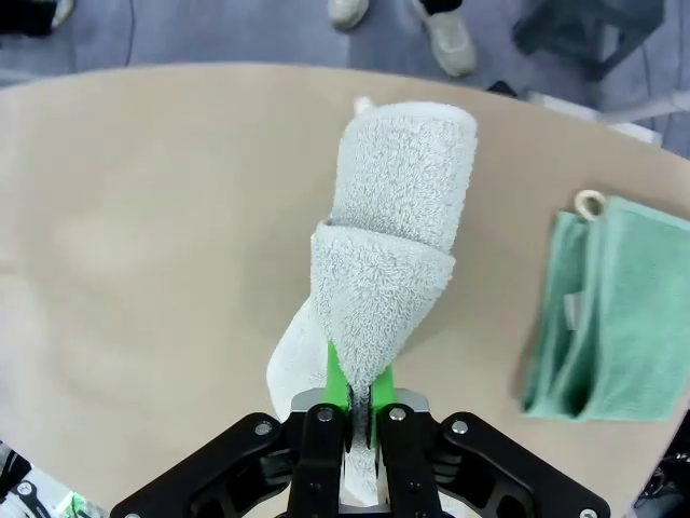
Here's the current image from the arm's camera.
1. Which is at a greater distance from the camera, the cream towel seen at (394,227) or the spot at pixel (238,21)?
spot at pixel (238,21)
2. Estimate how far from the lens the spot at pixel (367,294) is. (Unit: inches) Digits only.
5.0
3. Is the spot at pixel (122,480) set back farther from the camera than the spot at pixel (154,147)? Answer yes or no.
yes
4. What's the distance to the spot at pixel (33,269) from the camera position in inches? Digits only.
14.2
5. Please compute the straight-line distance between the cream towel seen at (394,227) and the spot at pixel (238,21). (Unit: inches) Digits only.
52.0
